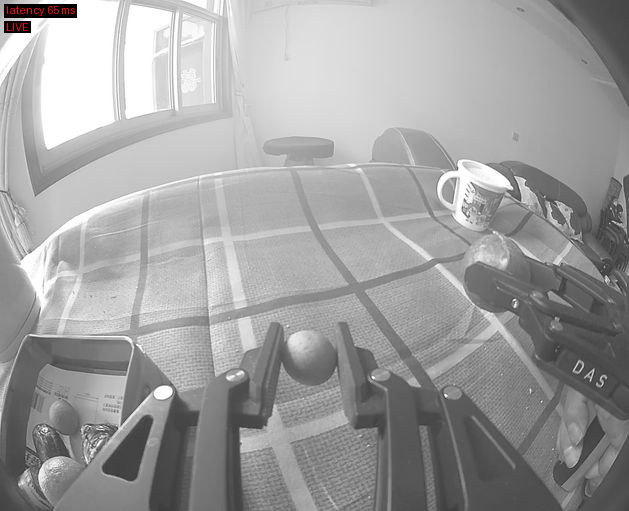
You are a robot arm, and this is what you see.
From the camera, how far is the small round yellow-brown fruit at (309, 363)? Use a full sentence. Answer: The camera depth at the small round yellow-brown fruit at (309, 363) is 0.098 m.
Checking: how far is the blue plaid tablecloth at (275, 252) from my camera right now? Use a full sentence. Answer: From the lens, the blue plaid tablecloth at (275, 252) is about 0.253 m away.
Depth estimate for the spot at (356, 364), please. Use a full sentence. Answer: The distance between the camera and the spot at (356, 364) comes out to 0.084 m.
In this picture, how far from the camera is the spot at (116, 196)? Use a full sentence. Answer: In camera coordinates, the spot at (116, 196) has a depth of 0.886 m.
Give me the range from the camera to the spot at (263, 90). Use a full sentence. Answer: The spot at (263, 90) has a depth from the camera of 1.864 m.
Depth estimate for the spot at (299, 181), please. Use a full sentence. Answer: The distance from the camera to the spot at (299, 181) is 0.310 m.
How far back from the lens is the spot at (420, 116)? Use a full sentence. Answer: Along the camera's viewing axis, the spot at (420, 116) is 1.789 m out.
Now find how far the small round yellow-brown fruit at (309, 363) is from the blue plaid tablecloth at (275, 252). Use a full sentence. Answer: The straight-line distance between the blue plaid tablecloth at (275, 252) and the small round yellow-brown fruit at (309, 363) is 0.168 m.
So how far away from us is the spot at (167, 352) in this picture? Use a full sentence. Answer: The spot at (167, 352) sits 0.155 m from the camera.
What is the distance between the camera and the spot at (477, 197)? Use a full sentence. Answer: Seen from the camera, the spot at (477, 197) lies at a depth of 0.287 m.
